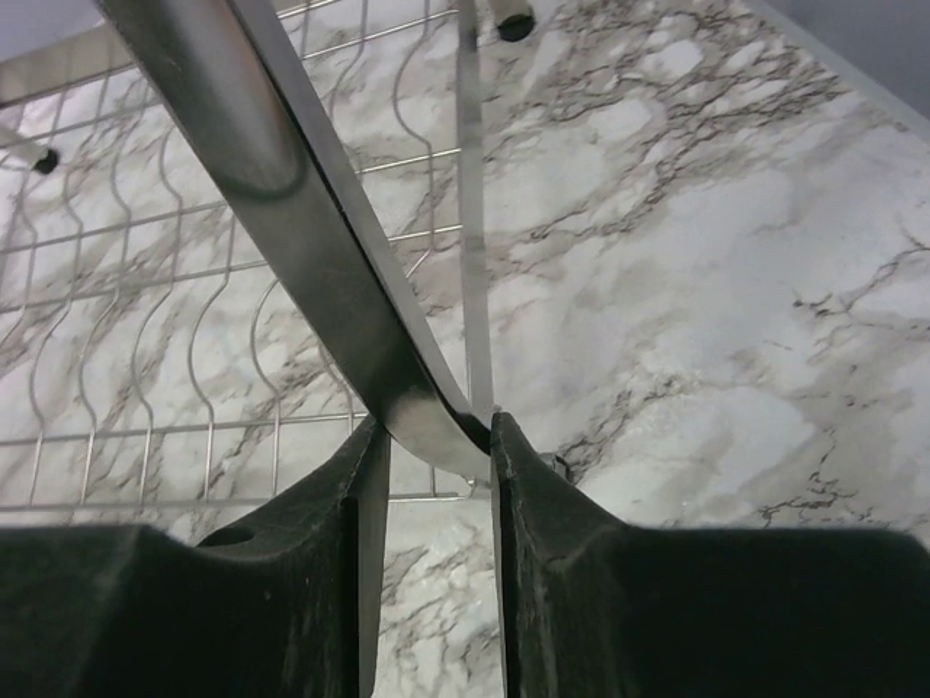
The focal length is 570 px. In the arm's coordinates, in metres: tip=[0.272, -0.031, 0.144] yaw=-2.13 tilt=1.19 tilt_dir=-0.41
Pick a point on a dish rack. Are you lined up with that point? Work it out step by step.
Dish rack: at (172, 391)
Spot straight below the gripper: (447, 427)
Gap right in the image ≈ -0.234 m
Gap up in the image ≈ 0.058 m
Image right, in the arm's axes = (cos(yaw), sin(yaw)) = (cos(-2.13), sin(-2.13)) = (-0.531, -0.848)
Image up, in the arm's axes = (-sin(yaw), cos(yaw)) = (0.848, -0.531)
Move = gap right · image right + gap up · image up = -0.234 · (-0.531, -0.848) + 0.058 · (0.848, -0.531) = (0.173, 0.168) m
New position = tip + move = (0.272, -0.031) + (0.173, 0.168) = (0.445, 0.137) m
Distance to move = √(0.173² + 0.168²) = 0.241 m
Lined up (within 0.02 m)? 0.241 ≥ 0.02, so no
